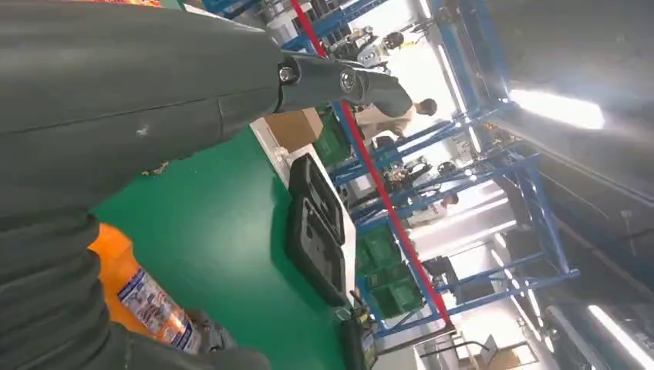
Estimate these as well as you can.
> If I'm looking through this camera, how far away is the surface at 143,181, in cm? Roughly is fine. Reply in plain English.
Its depth is about 43 cm.
